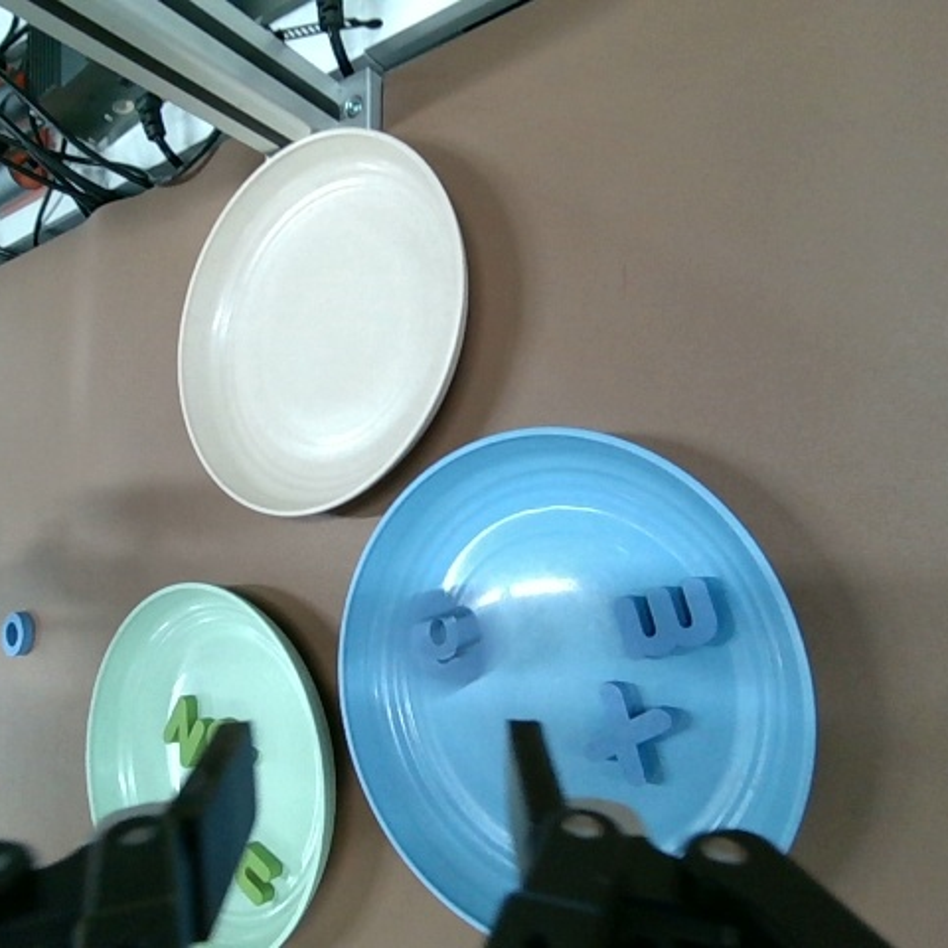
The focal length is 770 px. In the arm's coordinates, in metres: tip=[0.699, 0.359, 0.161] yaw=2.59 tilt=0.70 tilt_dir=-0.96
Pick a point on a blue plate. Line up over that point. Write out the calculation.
Blue plate: at (510, 577)
Where the gripper would land: (650, 677)
Error right in the picture ≈ -0.059 m
Error up in the picture ≈ 0.039 m
Picture right, in the arm's axes = (cos(yaw), sin(yaw)) = (cos(2.59), sin(2.59)) = (-0.852, 0.524)
Picture up, in the arm's axes = (-sin(yaw), cos(yaw)) = (-0.524, -0.852)
Move = error right · picture right + error up · picture up = -0.059 · (-0.852, 0.524) + 0.039 · (-0.524, -0.852) = (0.030, -0.064) m
Target = tip + move = (0.699, 0.359) + (0.030, -0.064) = (0.729, 0.295) m
Distance to move = √(0.030² + (-0.064)²) = 0.071 m
Lined up before the move (within 0.02 m)? 0.071 ≥ 0.02, so no
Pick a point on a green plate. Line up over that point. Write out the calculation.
Green plate: at (194, 640)
Where the gripper would land: (650, 677)
Error right in the picture ≈ -0.273 m
Error up in the picture ≈ 0.006 m
Picture right, in the arm's axes = (cos(yaw), sin(yaw)) = (cos(2.59), sin(2.59)) = (-0.852, 0.524)
Picture up, in the arm's axes = (-sin(yaw), cos(yaw)) = (-0.524, -0.852)
Move = error right · picture right + error up · picture up = -0.273 · (-0.852, 0.524) + 0.006 · (-0.524, -0.852) = (0.229, -0.148) m
Target = tip + move = (0.699, 0.359) + (0.229, -0.148) = (0.928, 0.211) m
Distance to move = √(0.229² + (-0.148)²) = 0.273 m
Lined up before the move (within 0.02 m)? 0.273 ≥ 0.02, so no
